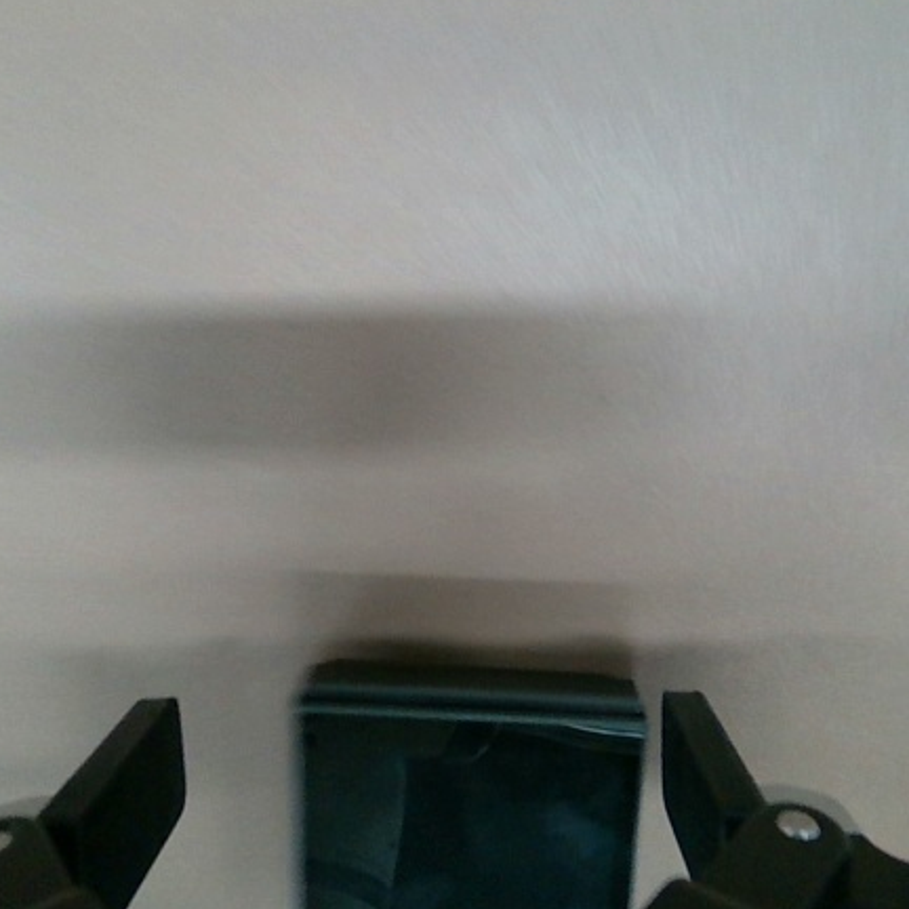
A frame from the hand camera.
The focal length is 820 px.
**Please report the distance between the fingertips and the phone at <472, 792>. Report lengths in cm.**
2.0 cm from the fingertips.

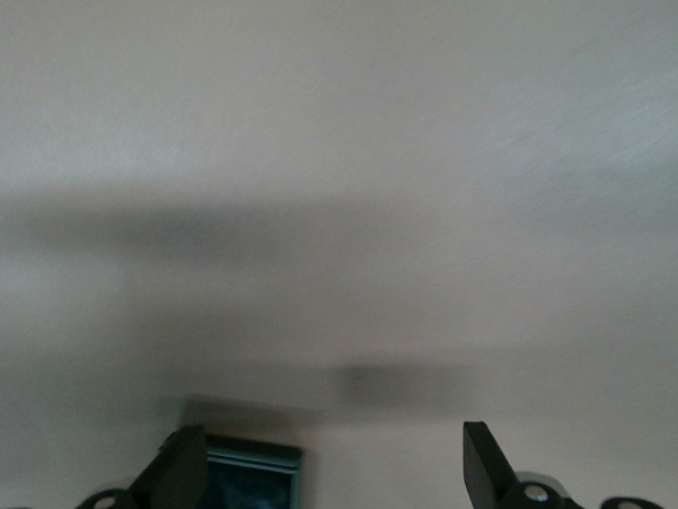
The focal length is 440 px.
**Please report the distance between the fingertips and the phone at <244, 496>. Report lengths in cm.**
8.3 cm from the fingertips.

